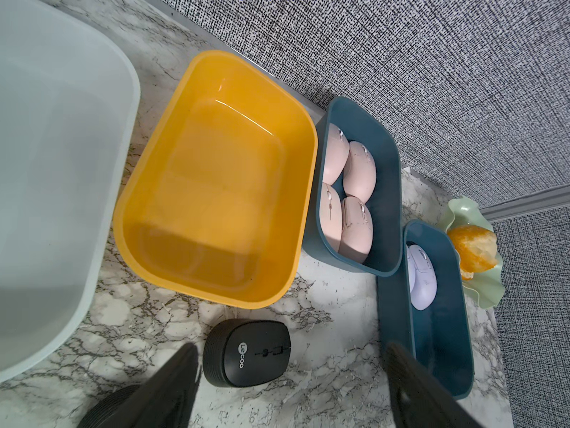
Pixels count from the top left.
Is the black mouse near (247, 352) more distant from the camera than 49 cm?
No.

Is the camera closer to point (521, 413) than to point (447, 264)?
No.

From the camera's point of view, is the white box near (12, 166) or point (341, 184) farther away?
Point (341, 184).

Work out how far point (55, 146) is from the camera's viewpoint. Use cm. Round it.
21 cm.

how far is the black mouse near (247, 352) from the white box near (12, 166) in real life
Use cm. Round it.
25 cm.

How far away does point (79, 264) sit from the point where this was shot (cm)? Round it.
20 cm.

